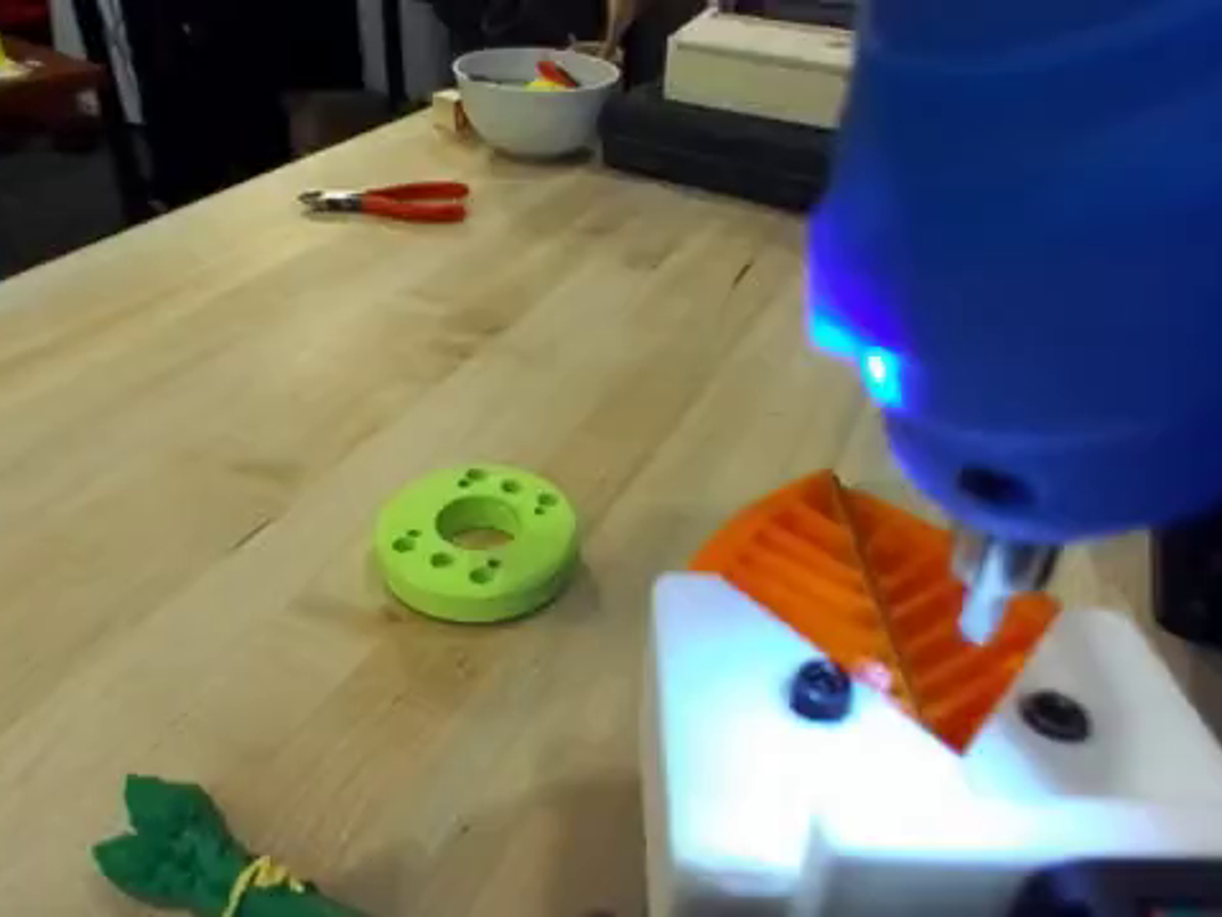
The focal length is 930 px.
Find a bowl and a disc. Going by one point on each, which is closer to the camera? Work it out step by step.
Bowl: at (535, 100), depth ≈ 80.1 cm
Disc: at (477, 541), depth ≈ 42.1 cm
Depths: 42.1 < 80.1
Closer to the camera: disc
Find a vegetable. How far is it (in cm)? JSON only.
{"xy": [197, 854], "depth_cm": 28.2}
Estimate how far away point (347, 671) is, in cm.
36.5
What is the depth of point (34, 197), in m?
3.033
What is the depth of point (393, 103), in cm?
239.0
